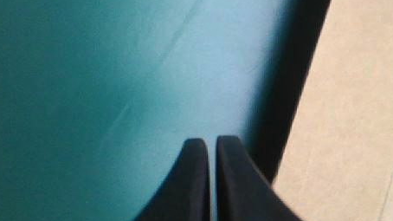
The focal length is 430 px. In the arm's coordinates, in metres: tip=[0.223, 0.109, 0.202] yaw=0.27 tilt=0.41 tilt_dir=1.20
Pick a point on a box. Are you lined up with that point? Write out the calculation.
Box: pixel (365, 87)
Where the gripper would land: (153, 105)
Offset right in the image ≈ 0.137 m
Offset up in the image ≈ 0.004 m
Image right, in the arm's axes = (cos(yaw), sin(yaw)) = (cos(0.27), sin(0.27)) = (0.964, 0.267)
Image up, in the arm's axes = (-sin(yaw), cos(yaw)) = (-0.267, 0.964)
Move = offset right * image right + offset up * image up = 0.137 * (0.964, 0.267) + 0.004 * (-0.267, 0.964) = (0.131, 0.040) m
Goal = tip + move = (0.223, 0.109) + (0.131, 0.040) = (0.354, 0.149) m
Distance to move = sqrt(0.131^2 + 0.040^2) = 0.137 m
Lined up (within 0.02 m)? 0.137 >= 0.02, so no
